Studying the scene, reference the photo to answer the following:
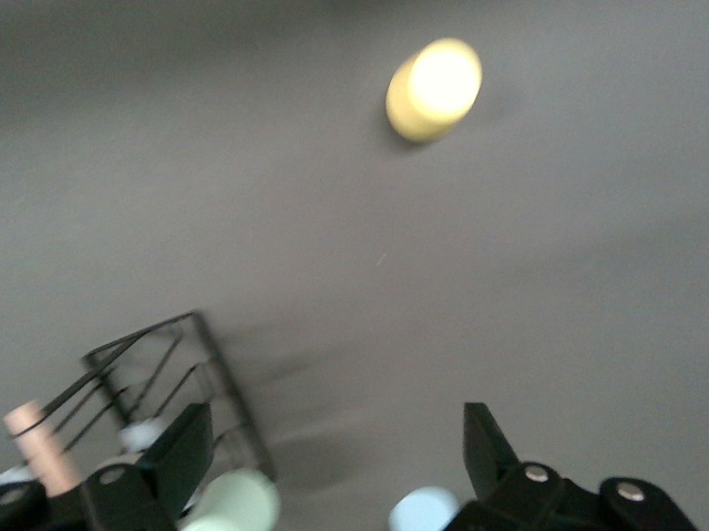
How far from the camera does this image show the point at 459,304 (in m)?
0.470

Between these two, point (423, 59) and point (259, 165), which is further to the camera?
point (259, 165)

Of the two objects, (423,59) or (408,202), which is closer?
(423,59)

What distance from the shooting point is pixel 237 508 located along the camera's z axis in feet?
1.240

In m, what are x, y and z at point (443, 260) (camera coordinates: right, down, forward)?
(0.092, -0.007, 0.458)

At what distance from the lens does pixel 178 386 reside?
1.559ft

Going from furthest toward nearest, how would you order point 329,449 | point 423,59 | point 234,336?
point 329,449 > point 234,336 > point 423,59

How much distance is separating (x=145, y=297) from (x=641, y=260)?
54.0 cm

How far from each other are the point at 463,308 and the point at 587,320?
14.4cm

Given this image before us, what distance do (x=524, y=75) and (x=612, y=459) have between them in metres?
0.464

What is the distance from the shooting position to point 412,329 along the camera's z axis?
474mm

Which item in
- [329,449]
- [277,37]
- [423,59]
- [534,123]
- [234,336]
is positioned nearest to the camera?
[423,59]

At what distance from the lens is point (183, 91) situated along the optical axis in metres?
0.410

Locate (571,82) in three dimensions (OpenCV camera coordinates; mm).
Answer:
(213, -184, 423)

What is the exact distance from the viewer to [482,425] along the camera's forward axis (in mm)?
130

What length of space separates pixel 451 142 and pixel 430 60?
0.112 metres

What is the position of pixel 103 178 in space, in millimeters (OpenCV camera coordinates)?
(-254, -89, 425)

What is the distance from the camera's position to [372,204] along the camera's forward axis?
441mm

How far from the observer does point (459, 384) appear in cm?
49.1

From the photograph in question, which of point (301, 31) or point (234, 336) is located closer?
point (301, 31)

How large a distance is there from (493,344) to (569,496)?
0.397 meters

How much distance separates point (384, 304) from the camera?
46.6 cm

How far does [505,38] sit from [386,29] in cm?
11.7
